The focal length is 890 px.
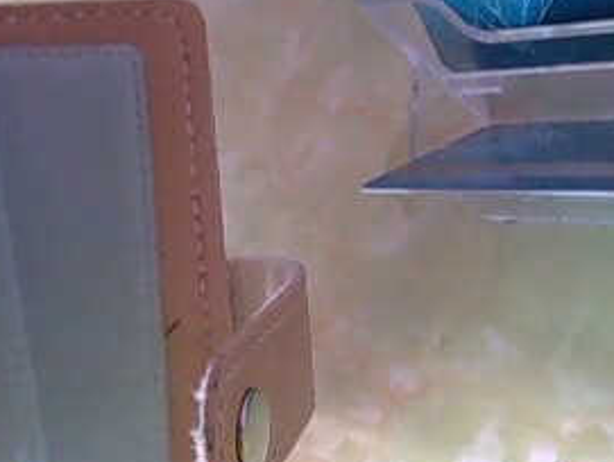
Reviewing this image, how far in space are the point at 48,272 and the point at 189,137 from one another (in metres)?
0.025

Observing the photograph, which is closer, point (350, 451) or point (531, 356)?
point (531, 356)

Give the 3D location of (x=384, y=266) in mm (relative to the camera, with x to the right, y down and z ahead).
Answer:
(18, 8, 204)

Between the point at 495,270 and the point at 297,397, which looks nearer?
the point at 297,397

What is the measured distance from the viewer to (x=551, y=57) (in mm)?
156

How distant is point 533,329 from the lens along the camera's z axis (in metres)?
0.180

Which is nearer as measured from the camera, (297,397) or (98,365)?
(98,365)

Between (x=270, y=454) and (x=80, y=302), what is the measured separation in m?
0.040

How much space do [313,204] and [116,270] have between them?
0.103 meters

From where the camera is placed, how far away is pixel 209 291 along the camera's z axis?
122mm

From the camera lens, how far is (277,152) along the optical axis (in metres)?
0.227

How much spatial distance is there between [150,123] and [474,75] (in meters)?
0.073

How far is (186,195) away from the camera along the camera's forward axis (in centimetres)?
12.0

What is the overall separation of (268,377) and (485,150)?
2.35 inches

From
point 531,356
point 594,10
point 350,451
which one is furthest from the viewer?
point 350,451

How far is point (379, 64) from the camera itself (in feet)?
0.695

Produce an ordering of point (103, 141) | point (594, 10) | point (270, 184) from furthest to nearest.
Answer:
point (270, 184)
point (594, 10)
point (103, 141)

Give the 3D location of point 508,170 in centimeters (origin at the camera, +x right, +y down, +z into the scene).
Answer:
(3.4, -1.0, 14.5)

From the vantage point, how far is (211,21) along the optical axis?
248mm

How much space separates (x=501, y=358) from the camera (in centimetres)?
18.4

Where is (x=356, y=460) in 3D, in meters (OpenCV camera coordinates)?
(0.012, 0.051, 0.202)

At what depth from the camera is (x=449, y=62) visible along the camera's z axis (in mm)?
166

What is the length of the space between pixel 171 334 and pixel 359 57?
0.115m
